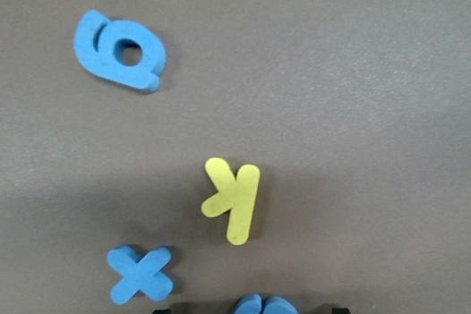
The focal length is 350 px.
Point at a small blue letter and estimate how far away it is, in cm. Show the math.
Location: (102, 39)
Opposite edges: (74, 35), (163, 65)
Span in the image = √((163 − 74)² + (65 − 35)²) = 94 px
Physical span ≈ 3.5 cm
Depth = focal length × physical span ÷ span in the image = 350 × 3.5 ÷ 94 = 13.0 cm
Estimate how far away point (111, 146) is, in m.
0.144
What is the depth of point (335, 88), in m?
0.141
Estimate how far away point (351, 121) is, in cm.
14.3
